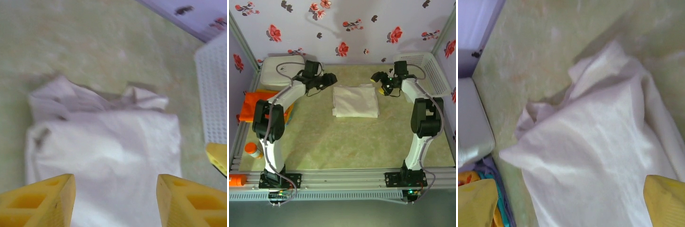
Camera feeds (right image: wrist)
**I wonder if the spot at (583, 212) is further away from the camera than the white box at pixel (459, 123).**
no

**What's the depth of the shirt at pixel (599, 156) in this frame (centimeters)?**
19.5

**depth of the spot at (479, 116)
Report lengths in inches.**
18.9

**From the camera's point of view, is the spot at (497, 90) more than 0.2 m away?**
yes

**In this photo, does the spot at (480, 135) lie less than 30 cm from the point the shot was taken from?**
no

